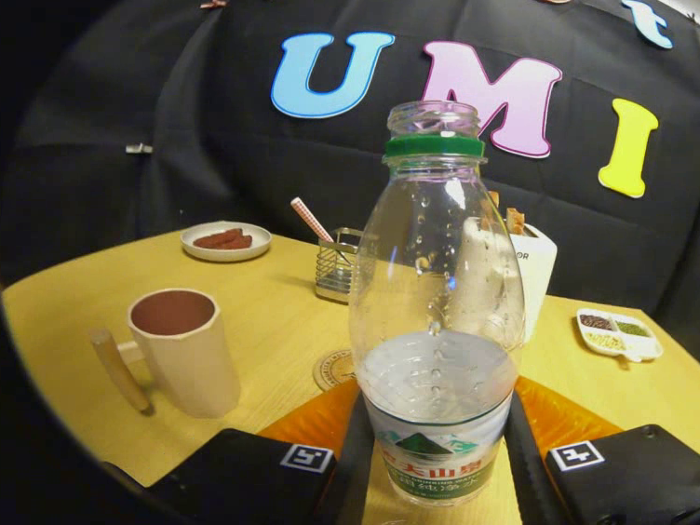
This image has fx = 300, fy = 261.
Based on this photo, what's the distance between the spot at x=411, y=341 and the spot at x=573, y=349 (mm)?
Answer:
376 mm
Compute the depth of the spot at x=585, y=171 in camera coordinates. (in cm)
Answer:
50.5 cm
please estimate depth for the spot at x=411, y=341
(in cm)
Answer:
9.0 cm
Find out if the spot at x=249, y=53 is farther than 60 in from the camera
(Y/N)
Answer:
N
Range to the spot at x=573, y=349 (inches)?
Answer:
12.5 in
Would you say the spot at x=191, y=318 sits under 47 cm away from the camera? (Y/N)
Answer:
Y
